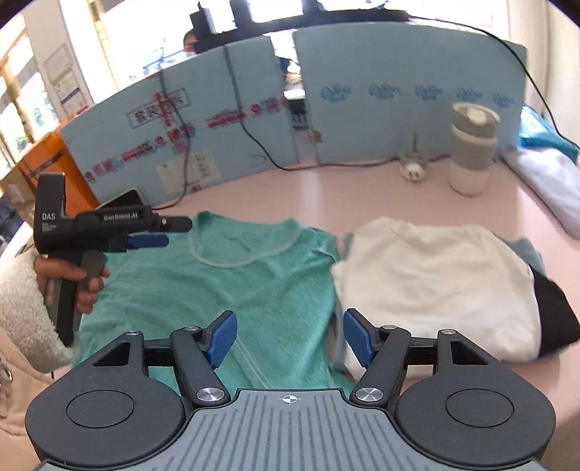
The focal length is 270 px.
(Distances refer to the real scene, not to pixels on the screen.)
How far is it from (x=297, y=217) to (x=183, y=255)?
21.5cm

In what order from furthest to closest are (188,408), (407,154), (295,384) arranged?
(407,154) → (295,384) → (188,408)

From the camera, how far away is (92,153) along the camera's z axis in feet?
1.366

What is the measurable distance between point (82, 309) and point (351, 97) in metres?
0.503

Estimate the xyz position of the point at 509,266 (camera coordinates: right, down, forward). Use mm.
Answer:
(276, 22, 259)

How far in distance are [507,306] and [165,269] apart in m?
0.516

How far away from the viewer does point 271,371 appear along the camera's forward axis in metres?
0.292

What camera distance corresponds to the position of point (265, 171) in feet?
1.772

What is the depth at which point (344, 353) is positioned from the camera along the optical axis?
0.885ft

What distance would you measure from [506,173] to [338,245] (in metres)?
0.442

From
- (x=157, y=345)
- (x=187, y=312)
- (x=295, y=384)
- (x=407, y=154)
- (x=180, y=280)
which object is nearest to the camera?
(x=157, y=345)

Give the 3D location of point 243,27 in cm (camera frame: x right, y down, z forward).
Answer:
(-8.5, -39.8, 36.0)

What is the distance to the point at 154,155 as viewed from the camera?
0.462 m

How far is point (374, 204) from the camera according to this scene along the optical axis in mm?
459

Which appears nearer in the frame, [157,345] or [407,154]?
[157,345]

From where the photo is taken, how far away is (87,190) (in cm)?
50.3

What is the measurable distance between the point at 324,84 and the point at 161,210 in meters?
0.427

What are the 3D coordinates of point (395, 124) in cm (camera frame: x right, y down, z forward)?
(19.3, -23.0, 43.9)

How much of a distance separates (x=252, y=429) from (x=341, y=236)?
15.35 inches

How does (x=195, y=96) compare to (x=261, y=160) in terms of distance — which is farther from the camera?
(x=261, y=160)

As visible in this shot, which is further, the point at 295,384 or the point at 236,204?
the point at 236,204

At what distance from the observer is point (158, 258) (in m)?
0.468

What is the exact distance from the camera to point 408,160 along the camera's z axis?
0.474 meters
